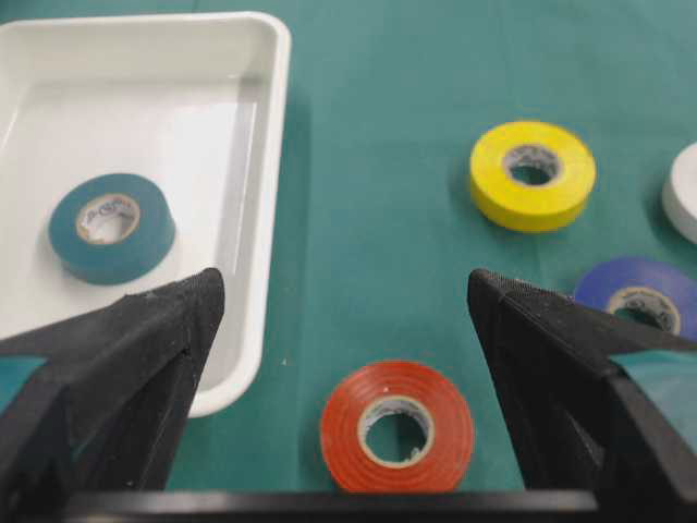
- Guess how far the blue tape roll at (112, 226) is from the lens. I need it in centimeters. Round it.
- I'd say 43 centimeters.
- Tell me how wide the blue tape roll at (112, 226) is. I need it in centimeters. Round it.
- The blue tape roll at (112, 226): about 7 centimeters.
